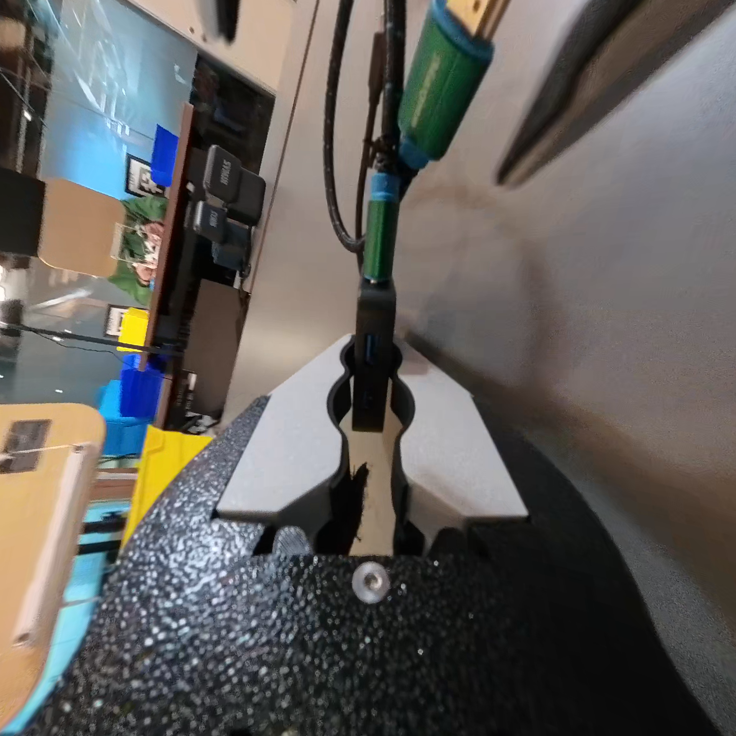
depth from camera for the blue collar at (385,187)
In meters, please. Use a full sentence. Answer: The distance from the camera to the blue collar at (385,187) is 0.10 meters.
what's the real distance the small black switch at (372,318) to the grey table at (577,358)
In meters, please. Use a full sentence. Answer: The segment joining the small black switch at (372,318) and the grey table at (577,358) has a length of 0.07 meters.
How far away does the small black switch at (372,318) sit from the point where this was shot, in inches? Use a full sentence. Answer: From the lens, the small black switch at (372,318) is about 4 inches away.
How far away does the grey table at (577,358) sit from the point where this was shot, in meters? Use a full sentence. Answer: Seen from the camera, the grey table at (577,358) lies at a depth of 0.10 meters.
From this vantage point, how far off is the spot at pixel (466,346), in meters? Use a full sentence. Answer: The spot at pixel (466,346) has a depth from the camera of 0.13 meters.
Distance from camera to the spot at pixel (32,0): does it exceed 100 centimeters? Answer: Yes
